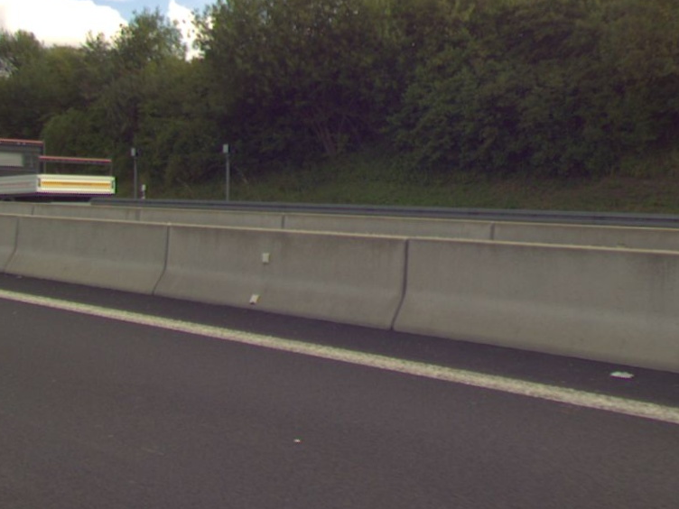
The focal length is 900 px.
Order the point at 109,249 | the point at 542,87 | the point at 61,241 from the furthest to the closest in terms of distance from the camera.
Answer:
1. the point at 542,87
2. the point at 61,241
3. the point at 109,249

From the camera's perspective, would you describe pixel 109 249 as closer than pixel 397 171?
Yes

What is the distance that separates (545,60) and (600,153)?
15.1 feet

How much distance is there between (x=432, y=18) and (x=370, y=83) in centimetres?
411

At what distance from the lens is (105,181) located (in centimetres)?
1946

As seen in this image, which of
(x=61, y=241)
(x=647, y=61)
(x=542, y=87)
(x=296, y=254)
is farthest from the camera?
(x=542, y=87)

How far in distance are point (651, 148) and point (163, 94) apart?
25431 millimetres

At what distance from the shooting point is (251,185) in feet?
128

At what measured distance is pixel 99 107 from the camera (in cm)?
4760

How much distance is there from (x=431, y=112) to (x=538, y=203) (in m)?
5.72

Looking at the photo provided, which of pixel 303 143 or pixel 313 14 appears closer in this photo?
pixel 313 14

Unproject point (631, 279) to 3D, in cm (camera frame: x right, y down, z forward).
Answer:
(211, 17, 651)

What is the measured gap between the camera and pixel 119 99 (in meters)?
46.4

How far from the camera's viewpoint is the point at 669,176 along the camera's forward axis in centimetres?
2758

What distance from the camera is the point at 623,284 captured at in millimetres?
6595

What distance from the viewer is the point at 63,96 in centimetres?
5195

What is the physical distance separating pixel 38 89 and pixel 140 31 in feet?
22.9

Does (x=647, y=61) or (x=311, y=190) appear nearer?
(x=647, y=61)

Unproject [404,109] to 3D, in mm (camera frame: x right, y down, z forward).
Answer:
(2512, -5500, 34818)

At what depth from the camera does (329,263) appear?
28.3 feet

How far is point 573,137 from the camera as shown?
2946 cm

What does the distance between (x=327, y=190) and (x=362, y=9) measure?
733 centimetres

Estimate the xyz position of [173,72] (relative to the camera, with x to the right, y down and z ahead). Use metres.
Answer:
(-9.19, -9.78, 49.37)
